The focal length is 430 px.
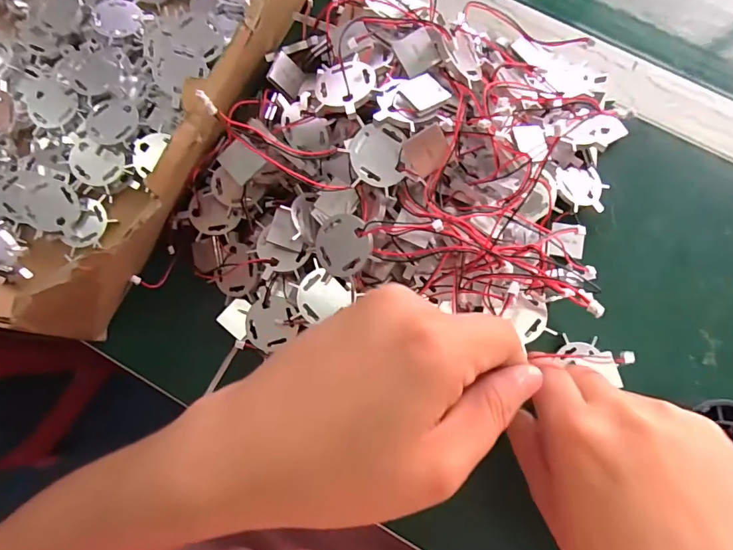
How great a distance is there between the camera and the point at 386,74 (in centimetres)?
22.5

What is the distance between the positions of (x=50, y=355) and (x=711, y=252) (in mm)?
1030

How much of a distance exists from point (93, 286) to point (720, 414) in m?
0.313

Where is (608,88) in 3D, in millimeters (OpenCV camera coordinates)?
(161, -124, 284)

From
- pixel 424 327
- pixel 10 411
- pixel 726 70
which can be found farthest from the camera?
pixel 10 411

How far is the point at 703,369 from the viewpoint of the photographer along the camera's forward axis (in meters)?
0.252

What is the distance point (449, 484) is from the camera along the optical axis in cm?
12.9

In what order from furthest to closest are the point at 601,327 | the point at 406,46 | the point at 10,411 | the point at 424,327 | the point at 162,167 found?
1. the point at 10,411
2. the point at 601,327
3. the point at 406,46
4. the point at 162,167
5. the point at 424,327

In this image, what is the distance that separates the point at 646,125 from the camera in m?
0.276

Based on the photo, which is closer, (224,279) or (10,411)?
(224,279)

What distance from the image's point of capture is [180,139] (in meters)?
0.200

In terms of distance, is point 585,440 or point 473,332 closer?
point 473,332

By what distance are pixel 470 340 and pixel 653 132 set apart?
236 mm

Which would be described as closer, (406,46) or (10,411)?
(406,46)

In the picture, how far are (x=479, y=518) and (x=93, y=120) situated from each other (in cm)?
37.3

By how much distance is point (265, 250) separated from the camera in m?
0.246

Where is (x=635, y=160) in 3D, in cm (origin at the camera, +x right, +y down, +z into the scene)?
(17.1, -7.3, 27.3)

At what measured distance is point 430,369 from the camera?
123mm

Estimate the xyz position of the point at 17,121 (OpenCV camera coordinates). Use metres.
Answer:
(-0.226, -0.099, 0.275)

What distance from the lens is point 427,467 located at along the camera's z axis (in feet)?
0.413

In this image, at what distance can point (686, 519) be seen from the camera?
0.500ft

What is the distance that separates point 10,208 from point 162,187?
13.5 centimetres

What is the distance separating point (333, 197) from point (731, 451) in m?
0.204
